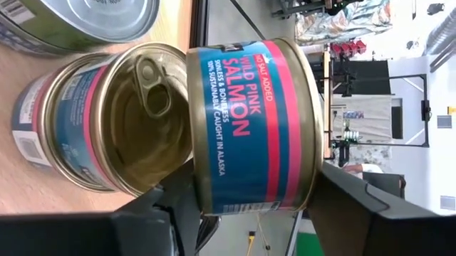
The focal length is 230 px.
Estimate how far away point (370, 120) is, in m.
3.037
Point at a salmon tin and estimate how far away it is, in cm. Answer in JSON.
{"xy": [249, 124], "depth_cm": 7.8}
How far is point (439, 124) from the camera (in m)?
3.187
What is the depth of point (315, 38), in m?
4.529
